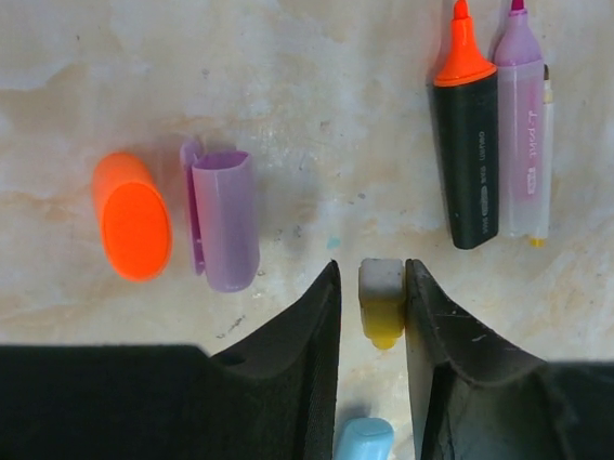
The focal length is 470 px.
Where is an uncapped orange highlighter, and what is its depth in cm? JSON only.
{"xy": [467, 145], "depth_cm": 18.1}
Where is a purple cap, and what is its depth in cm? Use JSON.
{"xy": [225, 219], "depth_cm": 13.1}
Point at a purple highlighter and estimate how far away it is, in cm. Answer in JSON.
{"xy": [521, 134], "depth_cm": 19.6}
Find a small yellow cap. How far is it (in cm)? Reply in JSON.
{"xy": [382, 316], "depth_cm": 13.0}
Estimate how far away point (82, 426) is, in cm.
3.1
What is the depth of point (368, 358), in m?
0.207
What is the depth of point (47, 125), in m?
0.120
